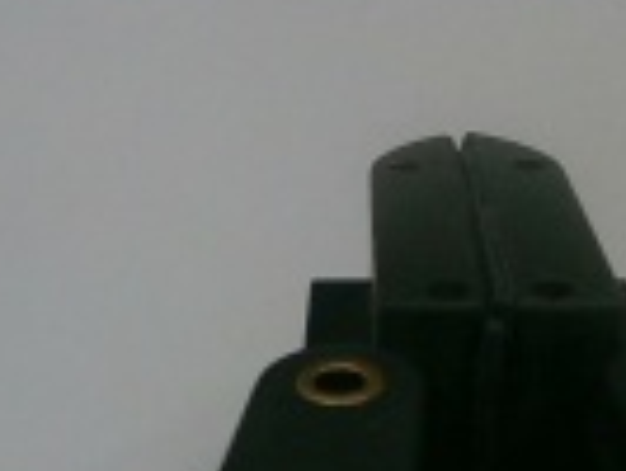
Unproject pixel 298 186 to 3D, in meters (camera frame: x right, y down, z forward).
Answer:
(-0.003, -0.013, 0.272)

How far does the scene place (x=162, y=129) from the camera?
0.943ft

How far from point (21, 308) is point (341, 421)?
0.196 metres

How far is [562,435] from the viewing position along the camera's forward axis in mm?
84

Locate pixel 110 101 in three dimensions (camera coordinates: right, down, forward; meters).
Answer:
(-0.056, -0.038, 0.294)

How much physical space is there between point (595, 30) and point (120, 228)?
15.0 cm

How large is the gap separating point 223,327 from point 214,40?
0.330 feet

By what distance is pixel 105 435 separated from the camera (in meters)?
0.232

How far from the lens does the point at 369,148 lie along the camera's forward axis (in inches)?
10.98

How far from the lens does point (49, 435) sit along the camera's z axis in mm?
233

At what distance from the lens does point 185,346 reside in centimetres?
24.5

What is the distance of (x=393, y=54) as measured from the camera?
0.986 feet

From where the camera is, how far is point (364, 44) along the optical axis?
0.303 m

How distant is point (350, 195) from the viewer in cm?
26.9

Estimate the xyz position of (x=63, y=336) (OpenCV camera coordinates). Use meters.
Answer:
(-0.059, 0.024, 0.248)
